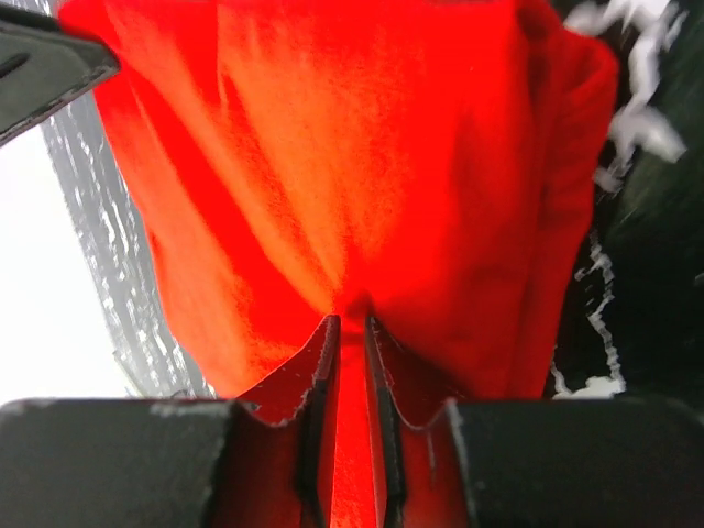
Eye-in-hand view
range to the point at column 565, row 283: 10.0 centimeters
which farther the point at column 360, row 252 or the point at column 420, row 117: the point at column 360, row 252
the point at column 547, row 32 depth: 8.5 centimeters
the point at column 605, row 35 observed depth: 8.1 centimeters
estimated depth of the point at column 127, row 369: 71.0 centimeters
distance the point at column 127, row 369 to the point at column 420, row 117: 75.2 centimeters
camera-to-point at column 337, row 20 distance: 11.2 centimeters
